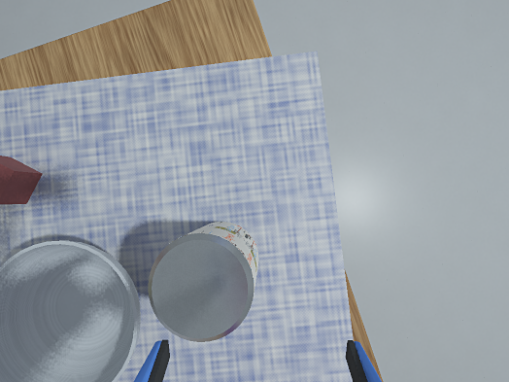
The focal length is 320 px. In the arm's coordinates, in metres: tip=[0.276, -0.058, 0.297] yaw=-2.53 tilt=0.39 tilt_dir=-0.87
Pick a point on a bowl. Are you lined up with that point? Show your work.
Bowl: pixel (58, 324)
Spot straight below the gripper: (264, 251)
Offset right in the picture ≈ -0.210 m
Offset up in the picture ≈ -0.074 m
Picture right, in the arm's axes = (cos(yaw), sin(yaw)) = (cos(-2.53), sin(-2.53)) = (-0.819, -0.574)
Picture up, in the arm's axes = (-sin(yaw), cos(yaw)) = (0.574, -0.819)
Move = offset right · picture right + offset up · picture up = -0.210 · (-0.819, -0.574) + (-0.074) · (0.574, -0.819) = (0.130, 0.181) m
Target = tip + move = (0.276, -0.058) + (0.130, 0.181) = (0.406, 0.123) m
Length of the move = √(0.130² + 0.181²) = 0.223 m
Lined up (within 0.02 m)? 0.223 ≥ 0.02, so no
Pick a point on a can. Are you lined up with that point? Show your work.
Can: pixel (205, 282)
Spot straight below the gripper: (264, 251)
Offset right in the picture ≈ -0.039 m
Offset up in the picture ≈ -0.002 m
Picture right, in the arm's axes = (cos(yaw), sin(yaw)) = (cos(-2.53), sin(-2.53)) = (-0.819, -0.574)
Picture up, in the arm's axes = (-sin(yaw), cos(yaw)) = (0.574, -0.819)
Move = offset right · picture right + offset up · picture up = -0.039 · (-0.819, -0.574) + (-0.002) · (0.574, -0.819) = (0.031, 0.024) m
Target = tip + move = (0.276, -0.058) + (0.031, 0.024) = (0.307, -0.034) m
Length of the move = √(0.031² + 0.024²) = 0.039 m
Lined up (within 0.02 m)? 0.039 ≥ 0.02, so no
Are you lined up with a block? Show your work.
Block: pixel (1, 179)
Spot straight below the gripper: (264, 251)
Offset right in the picture ≈ -0.247 m
Offset up in the picture ≈ 0.072 m
Picture right, in the arm's axes = (cos(yaw), sin(yaw)) = (cos(-2.53), sin(-2.53)) = (-0.819, -0.574)
Picture up, in the arm's axes = (-sin(yaw), cos(yaw)) = (0.574, -0.819)
Move = offset right · picture right + offset up · picture up = -0.247 · (-0.819, -0.574) + 0.072 · (0.574, -0.819) = (0.244, 0.083) m
Target = tip + move = (0.276, -0.058) + (0.244, 0.083) = (0.520, 0.025) m
Length of the move = √(0.244² + 0.083²) = 0.258 m
Lined up (within 0.02 m)? 0.258 ≥ 0.02, so no
